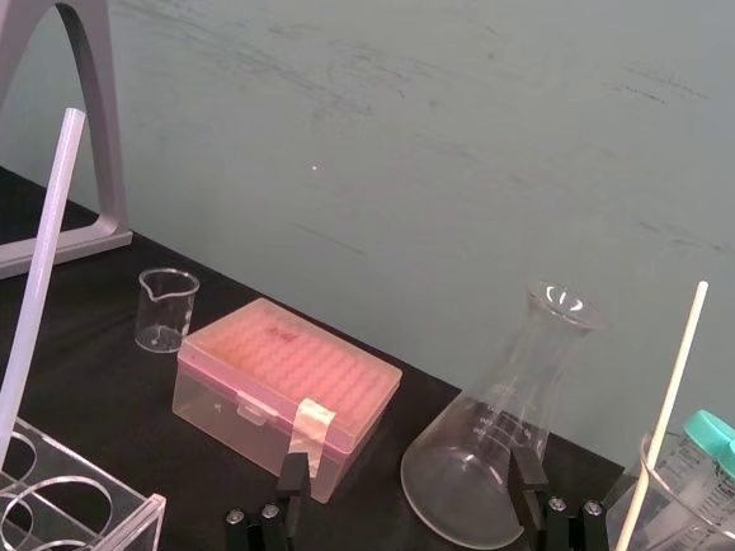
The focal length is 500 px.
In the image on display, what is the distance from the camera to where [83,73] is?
37.6cm

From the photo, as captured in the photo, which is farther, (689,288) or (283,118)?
(283,118)

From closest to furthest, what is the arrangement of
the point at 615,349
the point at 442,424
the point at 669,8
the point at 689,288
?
the point at 442,424 → the point at 669,8 → the point at 689,288 → the point at 615,349

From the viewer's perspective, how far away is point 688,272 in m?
0.572

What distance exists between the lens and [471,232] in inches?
25.64

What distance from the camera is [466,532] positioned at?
27.7 cm

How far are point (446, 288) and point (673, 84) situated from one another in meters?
0.351

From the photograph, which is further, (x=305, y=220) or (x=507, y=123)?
(x=305, y=220)

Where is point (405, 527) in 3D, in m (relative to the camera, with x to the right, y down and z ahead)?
(0.022, 0.146, 0.284)

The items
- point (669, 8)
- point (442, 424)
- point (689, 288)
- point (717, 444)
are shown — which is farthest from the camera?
point (689, 288)

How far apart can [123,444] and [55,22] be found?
78.5cm

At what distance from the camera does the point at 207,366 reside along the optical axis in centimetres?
28.4

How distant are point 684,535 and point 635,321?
1.419 feet

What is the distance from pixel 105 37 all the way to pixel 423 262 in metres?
0.444

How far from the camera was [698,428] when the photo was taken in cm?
24.6

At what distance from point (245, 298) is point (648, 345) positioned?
0.493 meters

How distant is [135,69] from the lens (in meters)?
0.758

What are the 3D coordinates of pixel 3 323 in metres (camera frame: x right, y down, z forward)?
(-0.241, 0.032, 0.334)

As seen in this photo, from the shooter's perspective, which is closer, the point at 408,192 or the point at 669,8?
the point at 669,8

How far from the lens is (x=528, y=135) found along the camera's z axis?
592 mm

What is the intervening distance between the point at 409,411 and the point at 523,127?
1.257ft

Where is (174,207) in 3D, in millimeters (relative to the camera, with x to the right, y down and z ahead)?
(-309, -109, 810)

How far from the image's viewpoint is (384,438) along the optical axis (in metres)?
0.346
